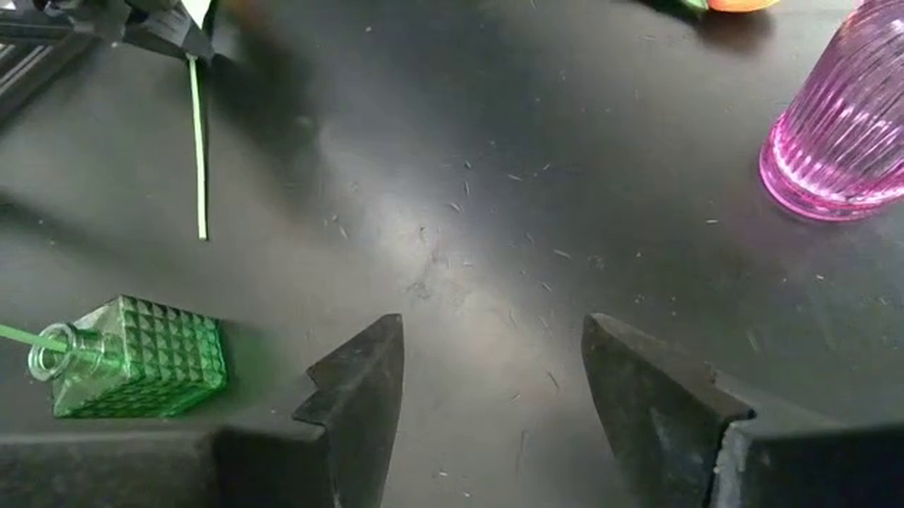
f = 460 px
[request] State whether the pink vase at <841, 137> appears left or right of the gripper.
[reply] right
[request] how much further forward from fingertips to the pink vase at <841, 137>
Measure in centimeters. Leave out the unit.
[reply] 9.8
